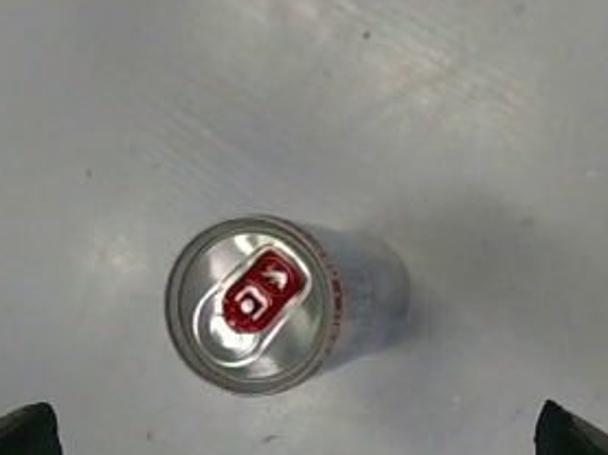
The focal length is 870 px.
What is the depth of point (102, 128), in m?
0.40
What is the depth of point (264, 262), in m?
0.24
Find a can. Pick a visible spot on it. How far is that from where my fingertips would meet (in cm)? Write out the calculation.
Where the fingertips would meet: pixel (290, 427), depth ≈ 14.9 cm
Can: pixel (273, 302), depth ≈ 24.5 cm
Forward = object depth - fingertip depth = 24.5 - 14.9 = 9.6 cm
Right of the fingertips ≈ -0.8 cm
Down from the fingertips ≈ -2.3 cm
Distance = √(forward² + right² + down²) = √(9.6² + (-0.8)² + (-2.3)²) = 9.9 cm
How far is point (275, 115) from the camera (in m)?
0.38
